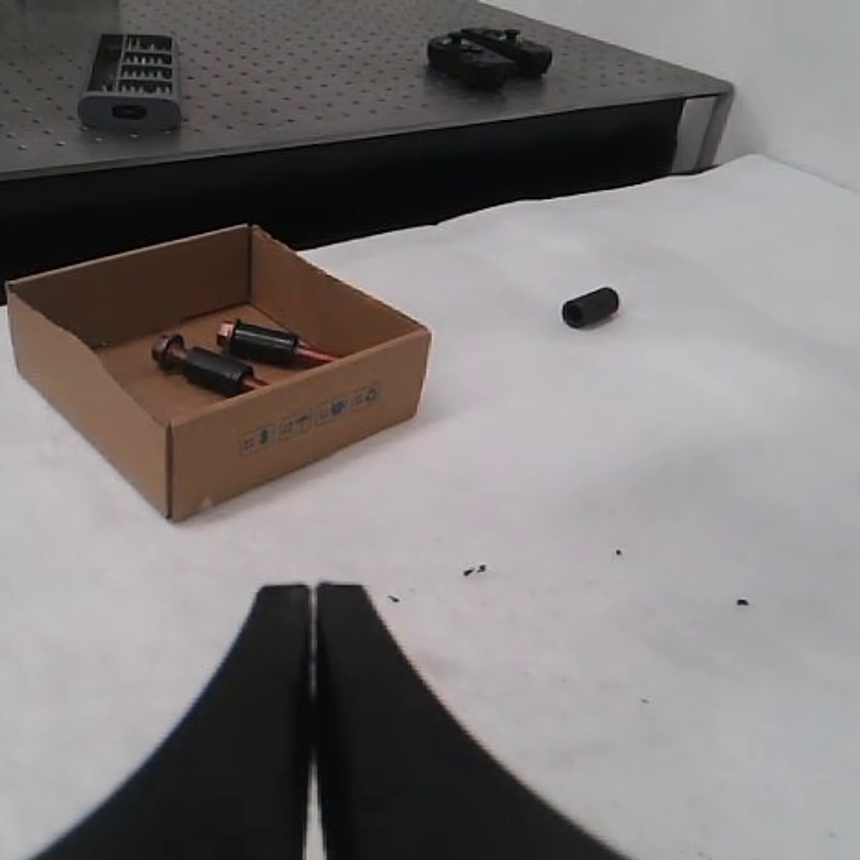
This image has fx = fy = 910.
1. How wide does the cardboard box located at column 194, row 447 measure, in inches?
6.9
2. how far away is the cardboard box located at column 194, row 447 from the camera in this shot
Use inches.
14.6
